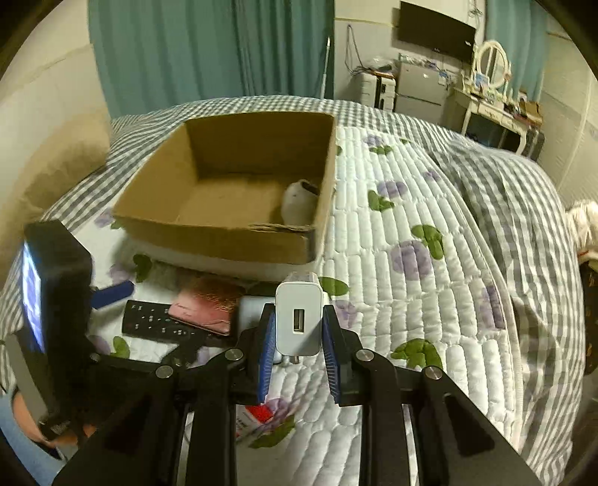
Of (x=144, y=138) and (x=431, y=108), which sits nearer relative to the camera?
(x=144, y=138)

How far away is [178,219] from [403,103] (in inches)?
75.38

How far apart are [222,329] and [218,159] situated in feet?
0.86

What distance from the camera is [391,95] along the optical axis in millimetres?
1400

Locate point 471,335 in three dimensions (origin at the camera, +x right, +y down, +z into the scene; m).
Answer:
(0.130, 0.063, 0.128)

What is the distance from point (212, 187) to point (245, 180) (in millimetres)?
57

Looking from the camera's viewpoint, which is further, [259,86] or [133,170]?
[259,86]

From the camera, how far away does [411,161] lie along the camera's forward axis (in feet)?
1.10

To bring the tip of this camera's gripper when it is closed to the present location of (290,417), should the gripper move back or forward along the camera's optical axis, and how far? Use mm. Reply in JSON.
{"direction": "forward", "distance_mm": 23}

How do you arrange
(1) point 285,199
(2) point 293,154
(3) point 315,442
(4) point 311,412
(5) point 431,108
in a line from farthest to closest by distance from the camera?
1. (5) point 431,108
2. (2) point 293,154
3. (1) point 285,199
4. (4) point 311,412
5. (3) point 315,442

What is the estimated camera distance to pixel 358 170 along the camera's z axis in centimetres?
34.3

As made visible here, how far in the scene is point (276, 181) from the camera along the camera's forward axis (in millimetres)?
342

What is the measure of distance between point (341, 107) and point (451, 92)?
6.278 ft

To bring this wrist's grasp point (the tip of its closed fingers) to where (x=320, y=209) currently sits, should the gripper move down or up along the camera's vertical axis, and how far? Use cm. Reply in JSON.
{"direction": "up", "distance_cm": 6.8}

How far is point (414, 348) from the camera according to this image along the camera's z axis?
15.0 centimetres

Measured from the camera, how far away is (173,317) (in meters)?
0.21

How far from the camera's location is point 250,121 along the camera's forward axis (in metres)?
0.27

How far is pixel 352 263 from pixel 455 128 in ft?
7.13

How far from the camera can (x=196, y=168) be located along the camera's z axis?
0.34 m

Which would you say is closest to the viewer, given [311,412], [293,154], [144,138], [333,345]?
[333,345]

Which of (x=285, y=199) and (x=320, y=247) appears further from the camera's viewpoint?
(x=285, y=199)

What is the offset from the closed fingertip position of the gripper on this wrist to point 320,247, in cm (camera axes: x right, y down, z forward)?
(2.0, -4.0, 8.8)

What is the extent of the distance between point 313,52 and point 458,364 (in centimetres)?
244.7

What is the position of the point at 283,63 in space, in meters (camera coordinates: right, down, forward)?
(-0.151, -1.837, 1.704)

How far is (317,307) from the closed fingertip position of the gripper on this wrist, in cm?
2.6

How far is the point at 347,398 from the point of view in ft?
0.20

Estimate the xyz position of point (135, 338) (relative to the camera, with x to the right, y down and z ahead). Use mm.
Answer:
(-187, 100, 203)
